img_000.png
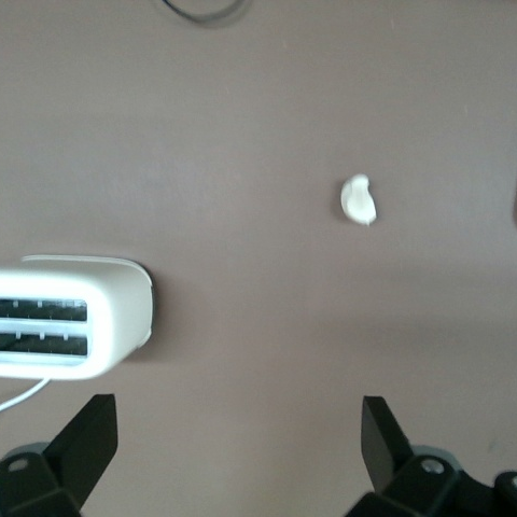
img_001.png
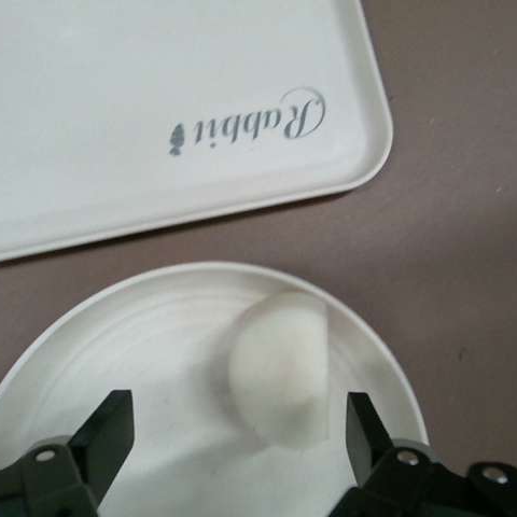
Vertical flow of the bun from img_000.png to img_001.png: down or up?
Down
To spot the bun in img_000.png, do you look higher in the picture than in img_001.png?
Yes
